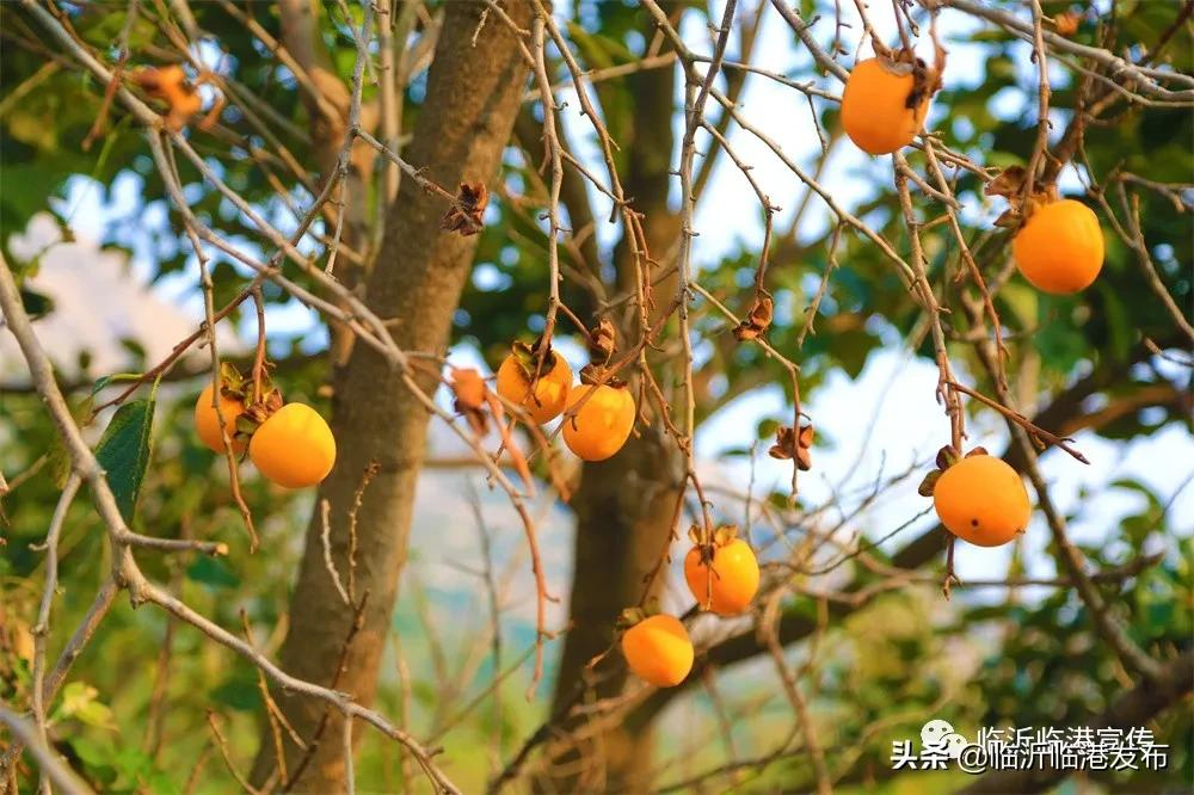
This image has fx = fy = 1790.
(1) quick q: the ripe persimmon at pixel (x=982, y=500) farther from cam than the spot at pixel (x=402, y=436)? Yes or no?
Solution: no
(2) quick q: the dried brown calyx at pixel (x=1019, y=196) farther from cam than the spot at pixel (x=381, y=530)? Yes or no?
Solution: no
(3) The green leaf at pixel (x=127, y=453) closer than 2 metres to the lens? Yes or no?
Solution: yes
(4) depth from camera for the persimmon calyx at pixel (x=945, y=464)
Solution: 0.963 metres, roughly.
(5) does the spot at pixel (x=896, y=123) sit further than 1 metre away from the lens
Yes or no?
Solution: no
